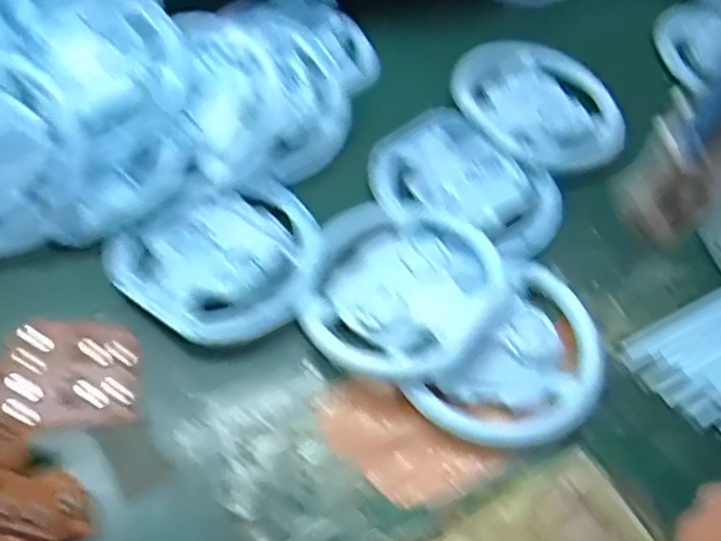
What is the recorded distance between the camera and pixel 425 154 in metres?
0.42

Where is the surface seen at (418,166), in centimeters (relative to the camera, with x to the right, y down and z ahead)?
(3.5, -6.2, 40.9)

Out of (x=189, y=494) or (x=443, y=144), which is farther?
(x=443, y=144)

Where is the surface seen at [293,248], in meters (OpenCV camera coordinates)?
(-0.035, -0.012, 0.358)

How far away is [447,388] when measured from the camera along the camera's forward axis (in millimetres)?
330

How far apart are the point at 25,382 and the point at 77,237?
0.08m

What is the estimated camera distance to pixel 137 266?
346 mm

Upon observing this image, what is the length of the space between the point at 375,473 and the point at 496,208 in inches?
6.59

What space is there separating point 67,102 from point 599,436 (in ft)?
1.06

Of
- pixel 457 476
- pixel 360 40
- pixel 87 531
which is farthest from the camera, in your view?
pixel 360 40

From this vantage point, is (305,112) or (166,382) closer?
(166,382)

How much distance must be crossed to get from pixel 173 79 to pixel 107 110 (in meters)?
0.04

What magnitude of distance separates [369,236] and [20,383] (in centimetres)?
18.8

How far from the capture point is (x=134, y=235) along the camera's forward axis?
354mm

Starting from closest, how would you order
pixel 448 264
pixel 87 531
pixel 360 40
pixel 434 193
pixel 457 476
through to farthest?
1. pixel 87 531
2. pixel 457 476
3. pixel 448 264
4. pixel 434 193
5. pixel 360 40

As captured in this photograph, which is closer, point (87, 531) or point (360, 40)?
point (87, 531)

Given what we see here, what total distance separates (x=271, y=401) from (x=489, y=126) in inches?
8.59

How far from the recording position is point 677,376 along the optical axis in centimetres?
34.6

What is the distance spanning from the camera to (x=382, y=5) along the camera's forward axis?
54.7 centimetres

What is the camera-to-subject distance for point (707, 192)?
0.40m

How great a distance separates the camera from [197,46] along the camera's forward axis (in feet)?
1.26

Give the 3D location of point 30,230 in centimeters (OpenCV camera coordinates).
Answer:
(-17.5, -2.1, 35.7)

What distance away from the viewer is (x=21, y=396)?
30.6 centimetres
